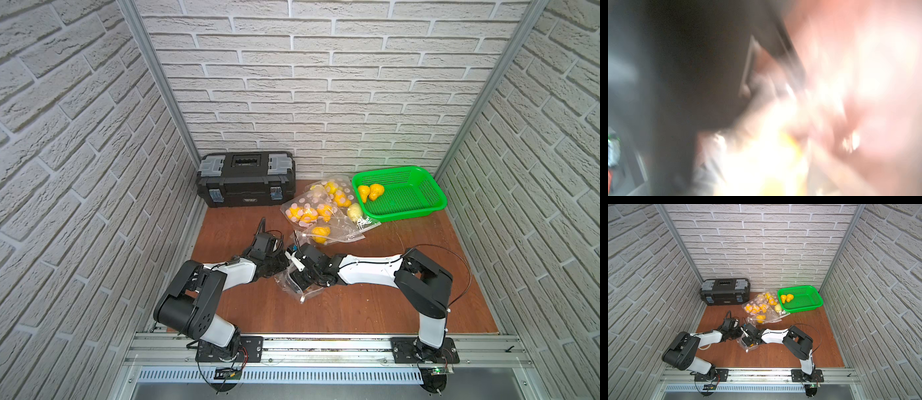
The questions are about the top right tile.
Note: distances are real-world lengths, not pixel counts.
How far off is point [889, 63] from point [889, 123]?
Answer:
about 4.1cm
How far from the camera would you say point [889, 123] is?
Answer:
about 7.9cm
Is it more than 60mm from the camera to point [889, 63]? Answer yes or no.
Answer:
yes
